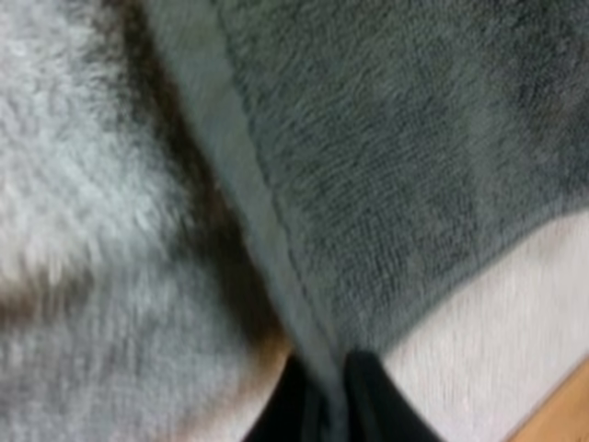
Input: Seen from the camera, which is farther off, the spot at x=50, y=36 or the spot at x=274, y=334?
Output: The spot at x=274, y=334
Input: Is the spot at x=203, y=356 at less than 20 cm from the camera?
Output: Yes
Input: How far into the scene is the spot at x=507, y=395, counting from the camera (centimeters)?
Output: 22.2 cm
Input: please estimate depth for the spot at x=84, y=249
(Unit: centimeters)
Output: 8.6 cm
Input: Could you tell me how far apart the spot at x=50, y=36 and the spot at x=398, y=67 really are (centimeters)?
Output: 6.1 cm
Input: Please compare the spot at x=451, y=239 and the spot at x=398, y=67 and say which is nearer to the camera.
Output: The spot at x=398, y=67
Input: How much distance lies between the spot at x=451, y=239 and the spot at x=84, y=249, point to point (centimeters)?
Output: 8.5 cm
